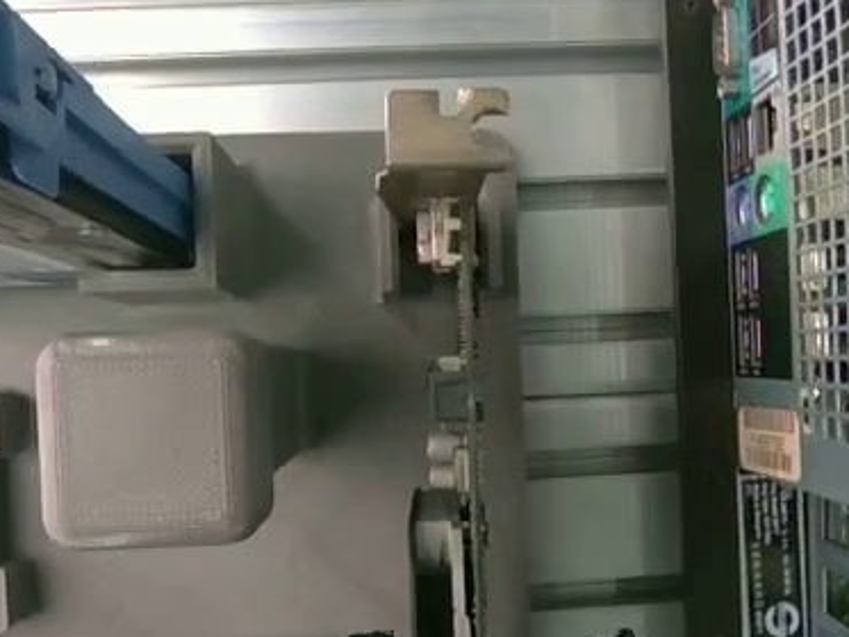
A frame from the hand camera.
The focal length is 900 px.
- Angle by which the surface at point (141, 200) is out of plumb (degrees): 2°
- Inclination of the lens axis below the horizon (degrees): 85°
